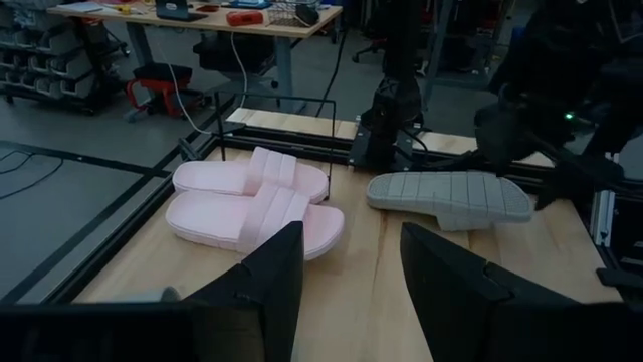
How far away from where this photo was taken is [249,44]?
8.058ft

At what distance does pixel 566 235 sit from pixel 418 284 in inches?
22.92

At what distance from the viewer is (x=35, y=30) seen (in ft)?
7.991

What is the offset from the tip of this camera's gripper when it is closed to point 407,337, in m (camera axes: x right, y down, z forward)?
(0.093, 0.170, 0.290)

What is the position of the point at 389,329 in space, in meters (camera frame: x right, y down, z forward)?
(0.082, 0.183, 0.408)

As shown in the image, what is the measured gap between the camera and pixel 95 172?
2.091m

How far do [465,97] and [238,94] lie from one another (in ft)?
6.403

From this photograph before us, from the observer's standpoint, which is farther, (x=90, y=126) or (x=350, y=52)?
(x=350, y=52)

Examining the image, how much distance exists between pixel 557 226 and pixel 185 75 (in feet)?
9.063

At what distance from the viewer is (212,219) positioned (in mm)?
452

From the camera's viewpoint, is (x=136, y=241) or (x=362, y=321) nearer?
(x=362, y=321)

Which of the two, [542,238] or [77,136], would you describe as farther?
[77,136]

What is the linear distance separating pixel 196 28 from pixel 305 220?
6.380 ft

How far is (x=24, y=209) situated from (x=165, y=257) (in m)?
2.005

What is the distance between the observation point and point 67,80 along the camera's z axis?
257.5cm

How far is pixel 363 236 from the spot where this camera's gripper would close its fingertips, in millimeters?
426

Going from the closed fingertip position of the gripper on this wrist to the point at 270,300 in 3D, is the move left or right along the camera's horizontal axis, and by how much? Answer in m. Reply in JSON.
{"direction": "left", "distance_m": 0.021}

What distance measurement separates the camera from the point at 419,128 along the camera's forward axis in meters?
0.785

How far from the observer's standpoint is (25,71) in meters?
2.618

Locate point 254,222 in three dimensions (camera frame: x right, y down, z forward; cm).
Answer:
(-8.8, 4.9, 41.5)

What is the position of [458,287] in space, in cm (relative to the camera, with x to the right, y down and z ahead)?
(2.9, 2.2, 6.9)

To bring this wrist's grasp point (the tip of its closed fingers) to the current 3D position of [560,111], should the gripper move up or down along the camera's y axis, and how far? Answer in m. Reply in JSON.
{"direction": "up", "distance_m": 0.101}

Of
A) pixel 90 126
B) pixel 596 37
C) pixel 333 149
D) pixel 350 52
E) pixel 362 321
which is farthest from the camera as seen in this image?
pixel 350 52

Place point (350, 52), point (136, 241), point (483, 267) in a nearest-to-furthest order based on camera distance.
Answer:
1. point (483, 267)
2. point (136, 241)
3. point (350, 52)

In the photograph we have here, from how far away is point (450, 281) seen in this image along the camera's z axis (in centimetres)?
7.3

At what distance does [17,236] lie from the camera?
1659 mm

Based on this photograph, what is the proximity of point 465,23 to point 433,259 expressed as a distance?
11.255 feet
